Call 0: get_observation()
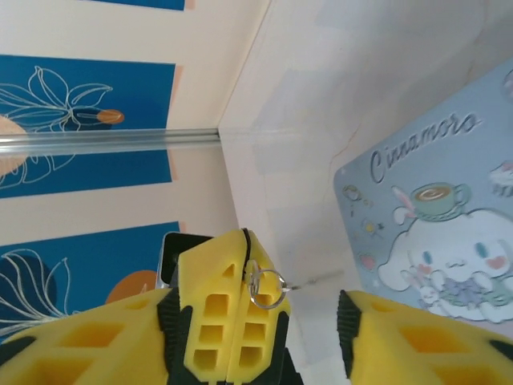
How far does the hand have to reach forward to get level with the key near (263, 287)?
about 3.5 cm
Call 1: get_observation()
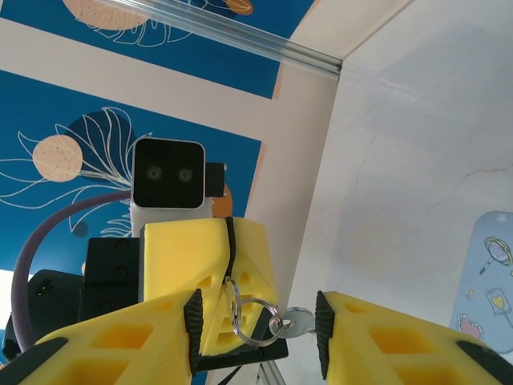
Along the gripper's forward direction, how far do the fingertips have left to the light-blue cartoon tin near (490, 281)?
about 8.2 cm
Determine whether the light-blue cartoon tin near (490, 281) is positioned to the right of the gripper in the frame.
yes
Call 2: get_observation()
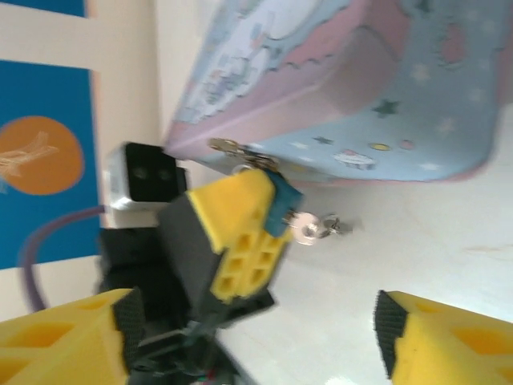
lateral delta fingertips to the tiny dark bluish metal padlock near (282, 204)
1.1 cm right
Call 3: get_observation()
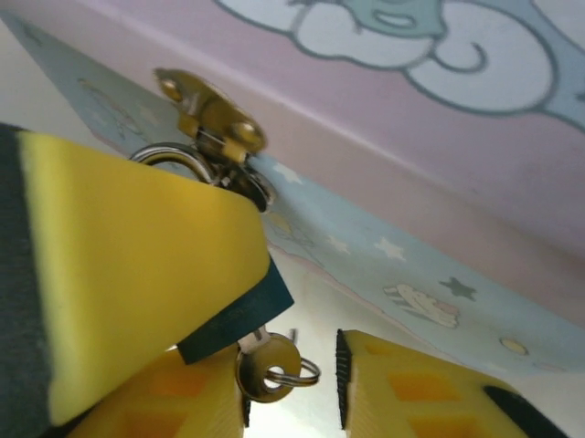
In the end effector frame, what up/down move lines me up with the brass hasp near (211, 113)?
5.9 cm up
